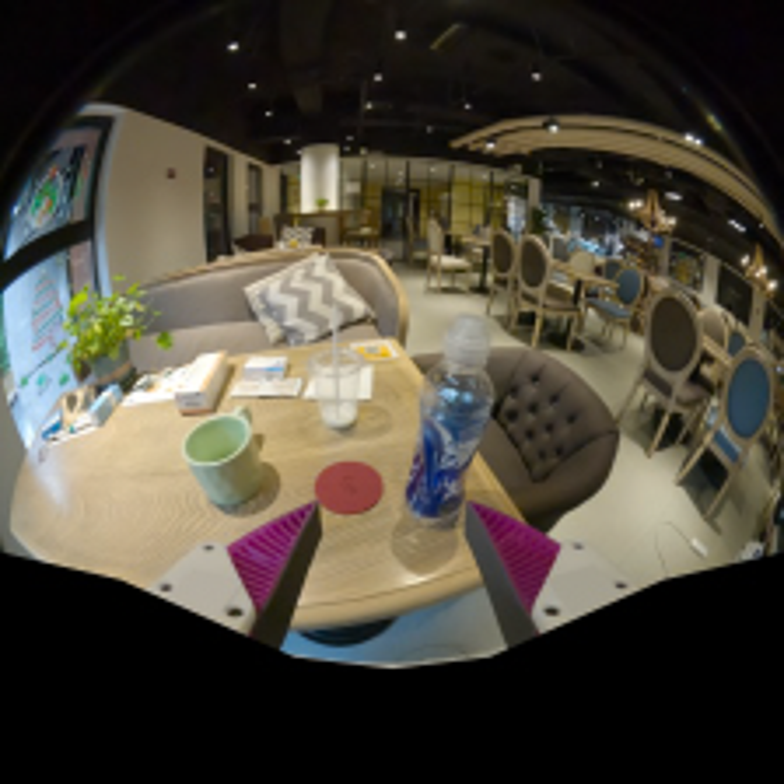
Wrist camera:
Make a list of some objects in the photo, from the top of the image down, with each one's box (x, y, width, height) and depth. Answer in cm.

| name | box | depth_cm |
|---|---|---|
| green potted plant | [528, 206, 18, 28] | 515.6 |
| zigzag patterned cushion | [280, 228, 35, 17] | 350.2 |
| brown upholstered chair | [486, 231, 32, 84] | 263.4 |
| brown upholstered chair | [508, 234, 73, 116] | 231.5 |
| beige sofa | [130, 248, 280, 123] | 137.8 |
| zigzag patterned cushion | [256, 256, 118, 90] | 128.5 |
| blue upholstered chair | [584, 266, 60, 80] | 260.2 |
| clear cup with straw | [308, 308, 56, 122] | 42.8 |
| clear plastic water bottle | [406, 315, 88, 210] | 25.2 |
| dark tufted armchair | [480, 346, 140, 186] | 72.2 |
| white tissue box | [175, 350, 53, 63] | 49.7 |
| light green mug | [182, 406, 80, 98] | 39.3 |
| red round coaster | [315, 462, 67, 52] | 38.5 |

